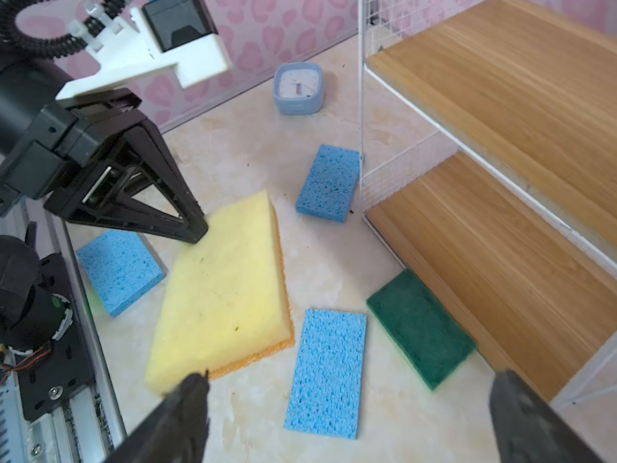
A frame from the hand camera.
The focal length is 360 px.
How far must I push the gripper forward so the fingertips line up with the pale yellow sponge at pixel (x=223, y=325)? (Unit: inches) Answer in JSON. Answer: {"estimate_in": 2.8}
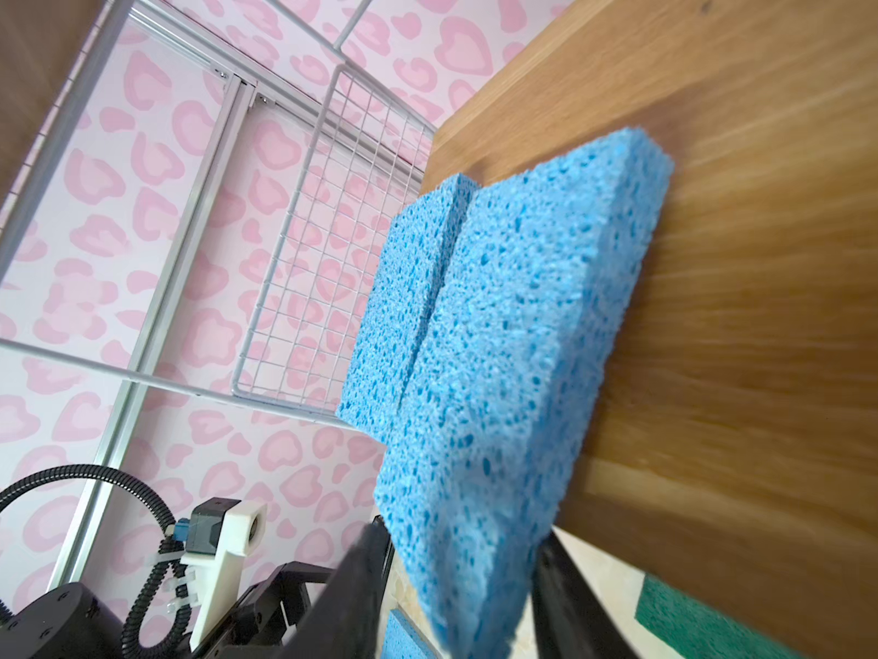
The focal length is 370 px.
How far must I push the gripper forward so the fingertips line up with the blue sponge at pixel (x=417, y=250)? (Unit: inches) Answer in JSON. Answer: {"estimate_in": 4.6}
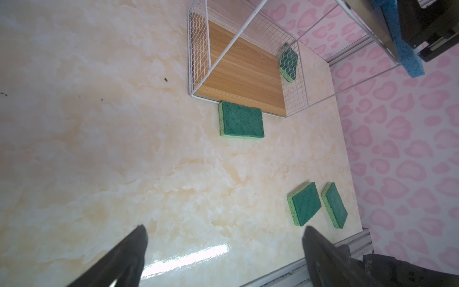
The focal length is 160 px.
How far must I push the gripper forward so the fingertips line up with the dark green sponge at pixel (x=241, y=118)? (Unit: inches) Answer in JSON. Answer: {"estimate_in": 11.2}
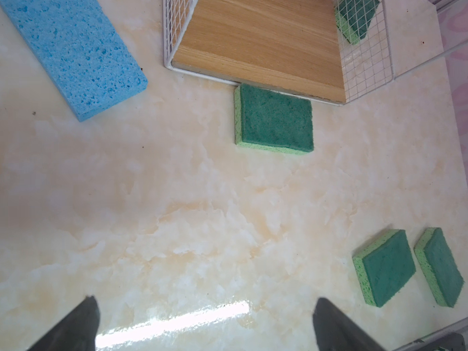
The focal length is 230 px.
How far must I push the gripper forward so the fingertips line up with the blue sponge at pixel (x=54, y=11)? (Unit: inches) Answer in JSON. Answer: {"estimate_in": 7.3}
